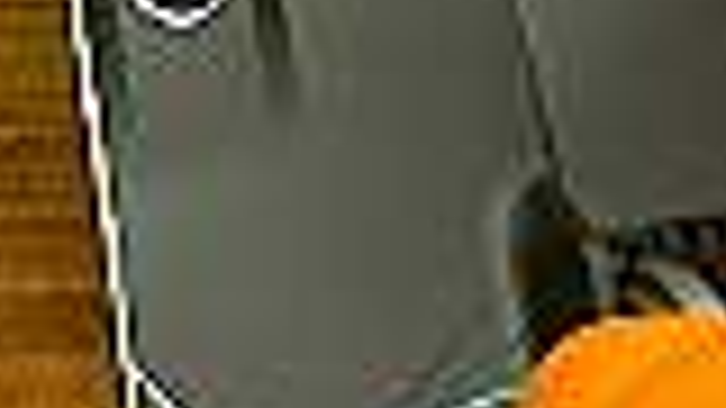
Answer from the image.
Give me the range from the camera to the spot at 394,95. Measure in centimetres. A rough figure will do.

42 cm, roughly.

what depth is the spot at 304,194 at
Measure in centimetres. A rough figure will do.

I'd estimate 41 cm.

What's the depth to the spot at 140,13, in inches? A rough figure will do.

16 in.

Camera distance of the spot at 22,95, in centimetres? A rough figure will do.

Depth: 65 cm.

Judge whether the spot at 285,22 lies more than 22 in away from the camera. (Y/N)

N

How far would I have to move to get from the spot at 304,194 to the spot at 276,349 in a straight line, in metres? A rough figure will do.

0.08 m

